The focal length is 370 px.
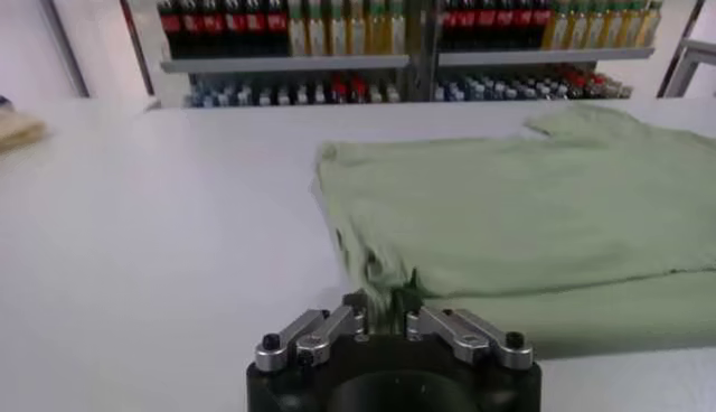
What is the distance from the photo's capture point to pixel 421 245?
1.019 ft

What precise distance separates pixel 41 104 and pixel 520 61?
1.45 meters

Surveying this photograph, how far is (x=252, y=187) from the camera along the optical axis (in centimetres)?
41.0

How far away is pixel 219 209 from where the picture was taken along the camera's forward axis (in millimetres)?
374

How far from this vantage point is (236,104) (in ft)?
4.63

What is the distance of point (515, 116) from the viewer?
600 mm

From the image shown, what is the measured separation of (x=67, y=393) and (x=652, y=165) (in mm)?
606

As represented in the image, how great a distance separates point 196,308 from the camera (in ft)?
0.88

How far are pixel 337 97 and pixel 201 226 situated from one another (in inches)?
46.26

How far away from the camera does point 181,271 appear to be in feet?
0.98

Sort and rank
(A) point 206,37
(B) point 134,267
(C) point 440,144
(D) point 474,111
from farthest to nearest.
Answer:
(A) point 206,37
(D) point 474,111
(C) point 440,144
(B) point 134,267

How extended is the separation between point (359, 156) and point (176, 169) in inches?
8.81

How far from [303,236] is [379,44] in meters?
1.21

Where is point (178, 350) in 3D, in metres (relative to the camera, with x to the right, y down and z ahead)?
(-0.119, 0.094, 0.239)

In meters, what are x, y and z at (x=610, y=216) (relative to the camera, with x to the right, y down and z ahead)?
(0.244, 0.009, 0.355)

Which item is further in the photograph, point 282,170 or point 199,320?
point 282,170

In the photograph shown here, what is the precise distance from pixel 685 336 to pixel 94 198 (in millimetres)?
526

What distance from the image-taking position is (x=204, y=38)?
1275mm

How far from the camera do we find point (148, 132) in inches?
21.17

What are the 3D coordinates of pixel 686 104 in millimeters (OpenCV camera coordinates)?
(604, -190, 673)

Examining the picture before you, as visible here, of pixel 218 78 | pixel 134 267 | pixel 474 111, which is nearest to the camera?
pixel 134 267

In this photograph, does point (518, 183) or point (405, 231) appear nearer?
point (405, 231)
